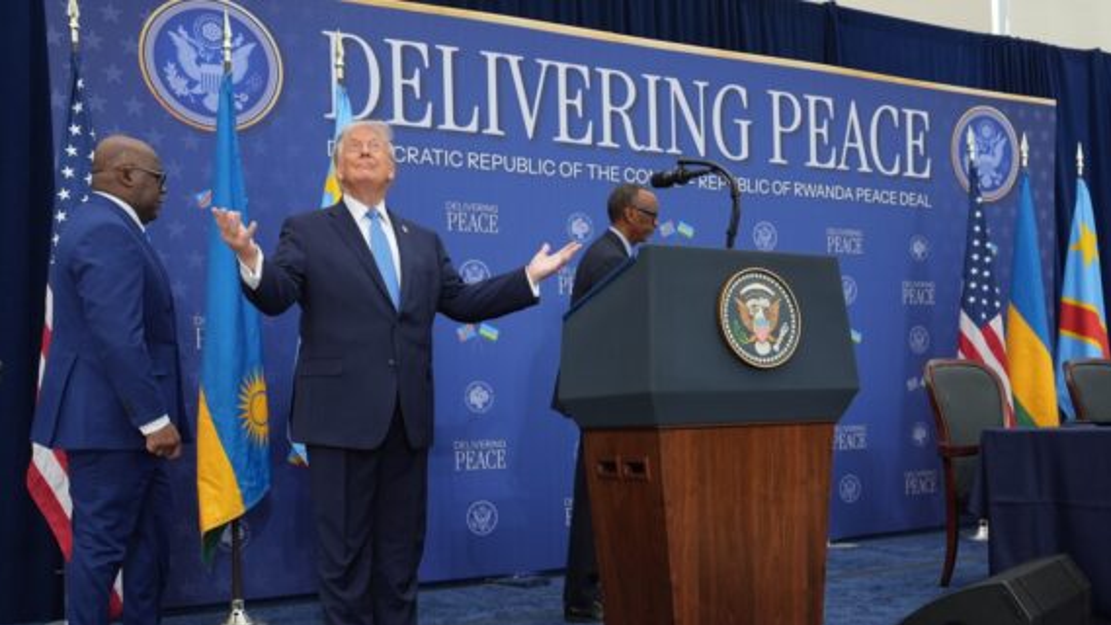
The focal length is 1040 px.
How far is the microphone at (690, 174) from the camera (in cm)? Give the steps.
Edge pixels: (651, 175), (735, 244)
True size across the line of sight ≈ 31.8 cm
Size in the image = √((735 − 651)² + (244 − 175)²) = 109 px
Distance = focal length × true size ÷ size in the image = 1040 × 31.8 ÷ 109 = 303.4 cm
